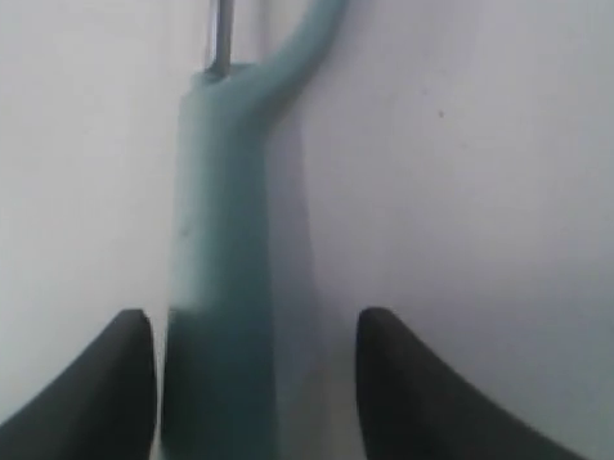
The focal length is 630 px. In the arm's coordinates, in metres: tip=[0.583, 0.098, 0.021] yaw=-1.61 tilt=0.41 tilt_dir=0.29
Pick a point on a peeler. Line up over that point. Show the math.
Peeler: at (224, 231)
Where the gripper would land: (243, 359)
Gap right in the image ~ -0.004 m
Gap up in the image ~ 0.024 m
Image right, in the arm's axes = (cos(yaw), sin(yaw)) = (cos(-1.61), sin(-1.61)) = (-0.039, -0.999)
Image up, in the arm's axes = (-sin(yaw), cos(yaw)) = (0.999, -0.039)
Move = gap right * image right + gap up * image up = -0.004 * (-0.039, -0.999) + 0.024 * (0.999, -0.039) = (0.024, 0.003) m
Goal = tip + move = (0.583, 0.098) + (0.024, 0.003) = (0.607, 0.101) m
Length of the move = sqrt(0.024**2 + 0.003**2) = 0.024 m
Lined up already (within 0.02 m)? 0.024 >= 0.02, so no
